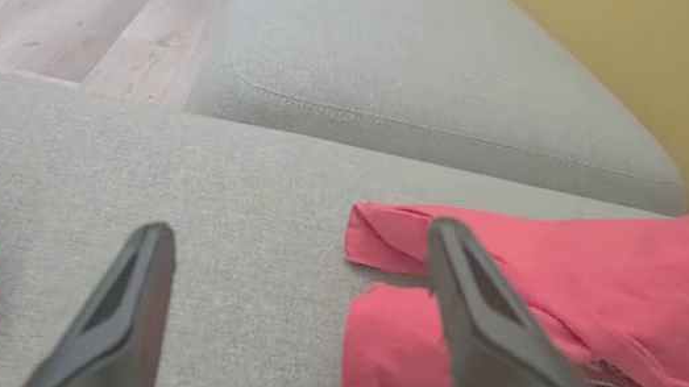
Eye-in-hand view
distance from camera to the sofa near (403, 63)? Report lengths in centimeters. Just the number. 72
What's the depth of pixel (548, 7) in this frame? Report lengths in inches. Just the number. 51
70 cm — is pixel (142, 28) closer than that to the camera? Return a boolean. False
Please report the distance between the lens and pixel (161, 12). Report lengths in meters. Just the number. 1.74
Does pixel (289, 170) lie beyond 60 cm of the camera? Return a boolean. False
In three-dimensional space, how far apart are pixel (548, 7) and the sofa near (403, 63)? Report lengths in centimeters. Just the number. 70
